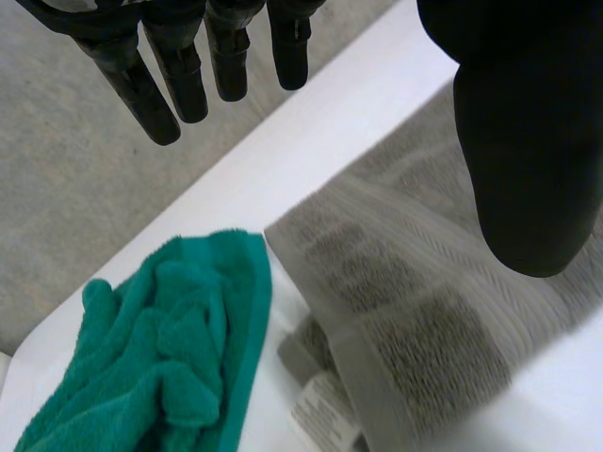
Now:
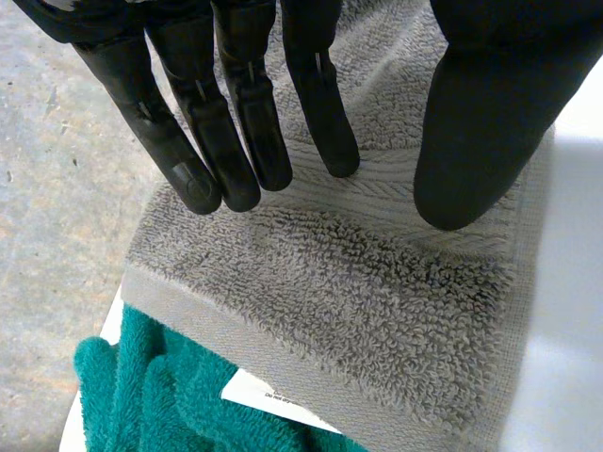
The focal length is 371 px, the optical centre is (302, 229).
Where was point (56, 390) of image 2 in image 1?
[35, 306]
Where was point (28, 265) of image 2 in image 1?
[67, 207]
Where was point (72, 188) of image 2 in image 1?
[123, 168]
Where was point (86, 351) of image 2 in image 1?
[97, 285]
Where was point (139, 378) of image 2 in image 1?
[135, 315]
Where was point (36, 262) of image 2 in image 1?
[72, 208]
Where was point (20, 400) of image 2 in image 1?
[7, 302]
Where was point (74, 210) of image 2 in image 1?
[117, 183]
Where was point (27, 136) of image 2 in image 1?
[114, 123]
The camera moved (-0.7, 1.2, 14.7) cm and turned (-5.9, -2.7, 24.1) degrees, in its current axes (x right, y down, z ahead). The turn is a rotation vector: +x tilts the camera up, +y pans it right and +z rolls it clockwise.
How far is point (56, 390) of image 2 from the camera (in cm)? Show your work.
Same point in image 1: (35, 306)
Lens distortion: small
Corrected for the turn = (35, 306) rotated by (5.9, 2.7, -24.1) degrees = (111, 359)
Parallax in x = 111 - 56 = 55 px
Pixels from centre = 111 - 302 = -191 px
Depth = (focal length · move right - pixels from centre · move ahead) / parallax = (371 · (-0.7) - (-191) · 14.7) / 55 = (-259.7 - (-2807.7)) / 55 = 2548 / 55 = 46.3 cm
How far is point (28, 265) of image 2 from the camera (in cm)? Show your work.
Same point in image 1: (67, 207)
Lens distortion: small
Corrected for the turn = (67, 207) rotated by (5.9, 2.7, -24.1) degrees = (94, 263)
Parallax in x = 94 - 28 = 66 px
Pixels from centre = 94 - 302 = -208 px
Depth = (focal length · move right - pixels from centre · move ahead) / parallax = (371 · (-0.7) - (-208) · 14.7) / 66 = (-259.7 - (-3057.6)) / 66 = 2797.9 / 66 = 42.4 cm
